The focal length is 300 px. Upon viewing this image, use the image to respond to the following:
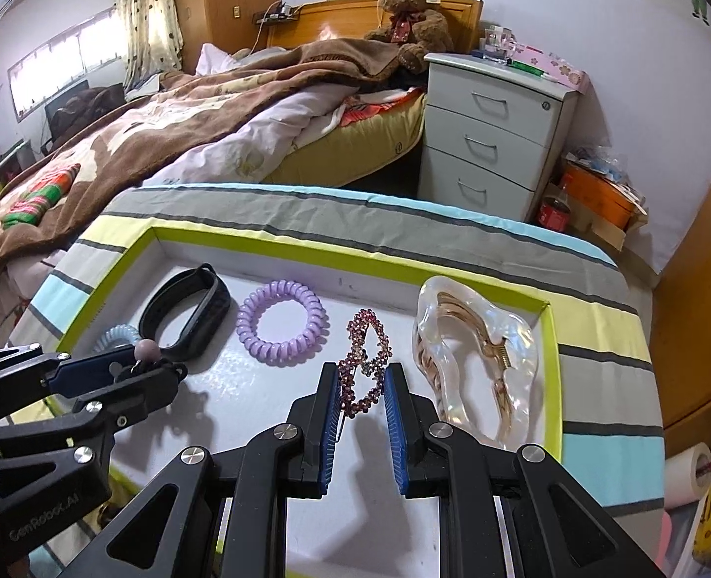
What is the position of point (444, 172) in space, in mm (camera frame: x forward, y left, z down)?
(890, -282, -371)

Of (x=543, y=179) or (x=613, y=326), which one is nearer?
(x=613, y=326)

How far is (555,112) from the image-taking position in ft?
1.74

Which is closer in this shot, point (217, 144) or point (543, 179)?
point (217, 144)

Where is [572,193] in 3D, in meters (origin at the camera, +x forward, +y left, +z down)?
(0.773, -0.708, -0.318)

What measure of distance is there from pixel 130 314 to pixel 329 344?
15.2 centimetres

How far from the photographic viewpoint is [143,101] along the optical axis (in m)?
1.19

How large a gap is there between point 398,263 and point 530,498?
0.424ft

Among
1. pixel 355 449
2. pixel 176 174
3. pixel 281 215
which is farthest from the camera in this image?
pixel 176 174

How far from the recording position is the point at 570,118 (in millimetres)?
692

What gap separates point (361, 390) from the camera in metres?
0.12

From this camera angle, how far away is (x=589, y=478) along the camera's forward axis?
0.339 feet

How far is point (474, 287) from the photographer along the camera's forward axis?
0.15 metres

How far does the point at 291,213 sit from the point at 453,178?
78.1cm

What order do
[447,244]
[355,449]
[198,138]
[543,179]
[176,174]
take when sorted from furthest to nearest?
[543,179] → [198,138] → [176,174] → [447,244] → [355,449]

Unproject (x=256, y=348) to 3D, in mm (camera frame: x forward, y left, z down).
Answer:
(157, 53, 32)

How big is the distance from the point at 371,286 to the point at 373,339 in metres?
0.04

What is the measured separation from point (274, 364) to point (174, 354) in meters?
0.06

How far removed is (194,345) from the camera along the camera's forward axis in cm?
15.1

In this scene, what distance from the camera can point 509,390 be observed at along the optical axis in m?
0.11

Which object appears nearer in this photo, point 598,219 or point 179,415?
point 179,415

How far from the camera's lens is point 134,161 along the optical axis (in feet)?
1.56

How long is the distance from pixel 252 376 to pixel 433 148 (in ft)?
2.99
